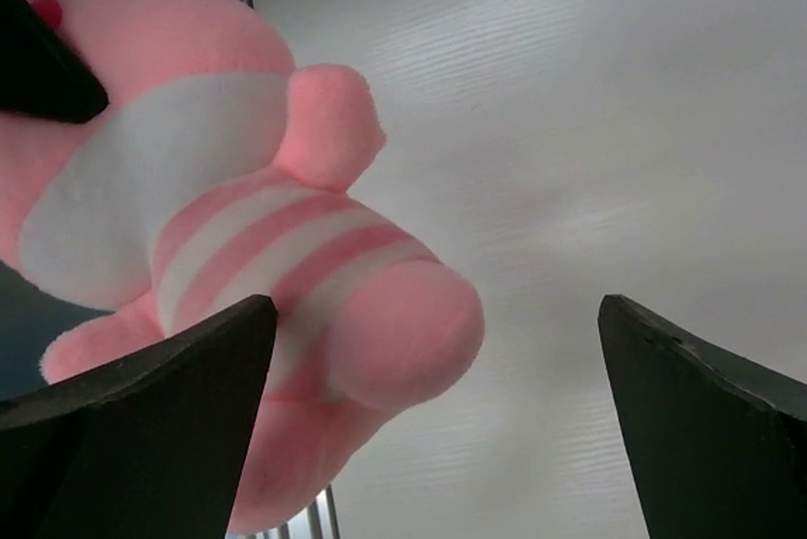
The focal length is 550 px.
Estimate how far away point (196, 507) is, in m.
0.103
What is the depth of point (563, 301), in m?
0.365
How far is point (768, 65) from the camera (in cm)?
33.0
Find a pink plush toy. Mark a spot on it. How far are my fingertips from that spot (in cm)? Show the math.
Where the fingertips would meet: pixel (435, 309), depth ≈ 14.9 cm
Pink plush toy: pixel (198, 197), depth ≈ 16.6 cm
Forward = object depth − fingertip depth = 16.6 − 14.9 = 1.7 cm
Right of the fingertips ≈ -7.2 cm
Down from the fingertips ≈ -3.1 cm
Straight-line distance = √(forward² + right² + down²) = √(1.7² + (-7.2)² + (-3.1)²) = 8.0 cm
